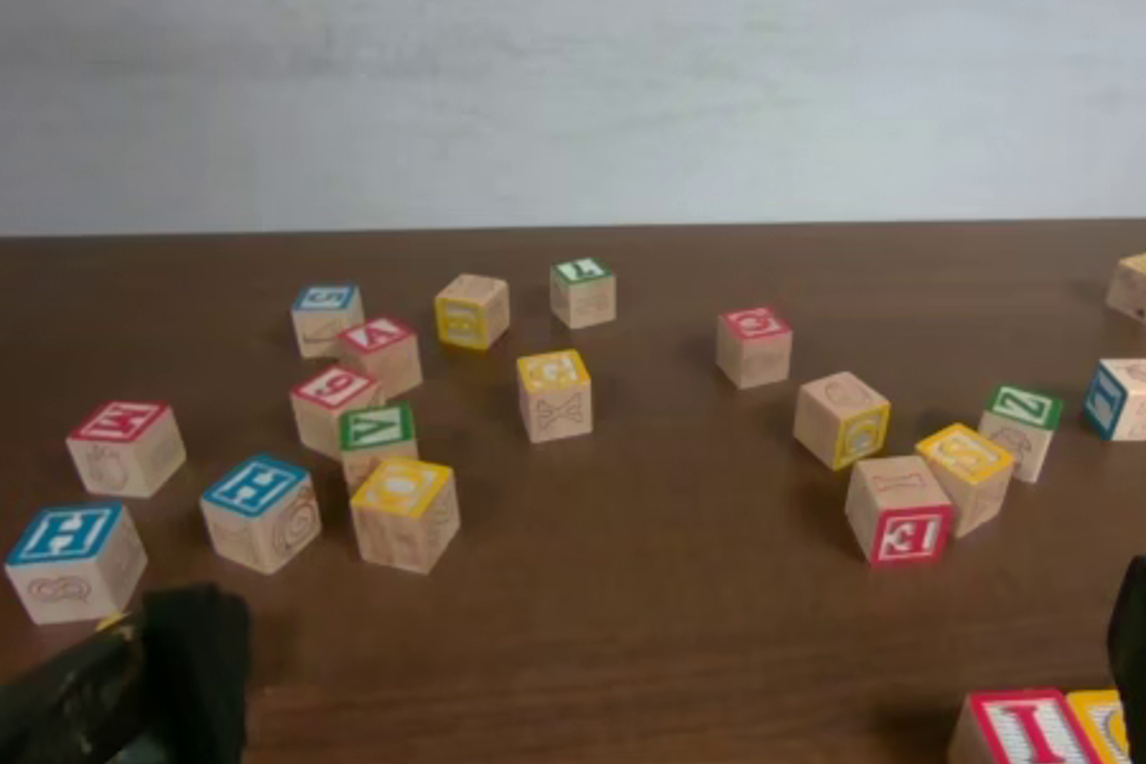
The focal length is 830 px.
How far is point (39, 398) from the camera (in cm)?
42.1
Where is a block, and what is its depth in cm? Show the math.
Position in the image: (77, 561)
Edges: (70, 508), (82, 620)
Size in the image = sqrt((82 - 70)^2 + (620 - 508)^2) = 113 px
Actual size ≈ 4.1 cm
Distance from the camera = focal length * actual size / size in the image = 830 * 4.1 / 113 = 30.1 cm
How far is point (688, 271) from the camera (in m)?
0.564
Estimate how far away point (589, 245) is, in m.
0.594
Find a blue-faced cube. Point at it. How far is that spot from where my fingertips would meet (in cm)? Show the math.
Where the fingertips would meet: pixel (644, 623), depth ≈ 9.5 cm
Blue-faced cube: pixel (327, 311), depth ≈ 44.9 cm
Ahead = object depth - fingertip depth = 44.9 - 9.5 = 35.4 cm
Right of the fingertips ≈ -17.6 cm
Down from the fingertips ≈ -4.4 cm
Total distance = sqrt(ahead^2 + right^2 + down^2) = sqrt(35.4^2 + (-17.6)^2 + (-4.4)^2) = 39.8 cm
